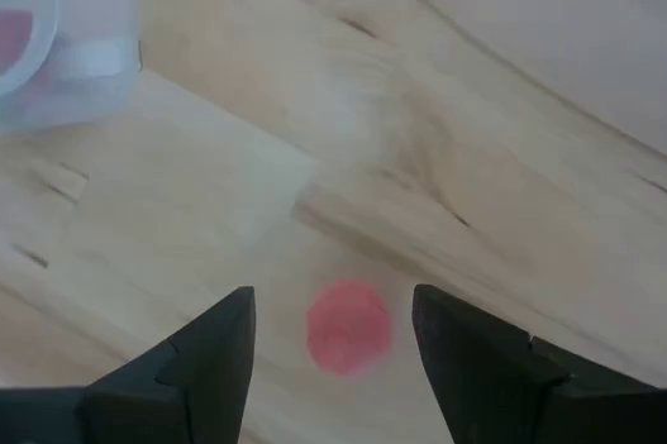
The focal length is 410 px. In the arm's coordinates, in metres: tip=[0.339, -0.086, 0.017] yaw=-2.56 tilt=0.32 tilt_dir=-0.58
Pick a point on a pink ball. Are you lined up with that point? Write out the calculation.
Pink ball: at (347, 316)
Going straight down, the gripper lands at: (340, 276)
Error right in the picture ≈ 0.002 m
Error up in the picture ≈ -0.015 m
Picture right, in the arm's axes = (cos(yaw), sin(yaw)) = (cos(-2.56), sin(-2.56)) = (-0.836, -0.549)
Picture up, in the arm's axes = (-sin(yaw), cos(yaw)) = (0.549, -0.836)
Move = error right × picture right + error up × picture up = 0.002 × (-0.836, -0.549) + (-0.015) × (0.549, -0.836) = (-0.010, 0.011) m
Goal = tip + move = (0.339, -0.086) + (-0.010, 0.011) = (0.329, -0.075) m
Distance to move = √((-0.010)² + 0.011²) = 0.015 m
Lined up (within 0.02 m)? 0.015 < 0.02, so yes
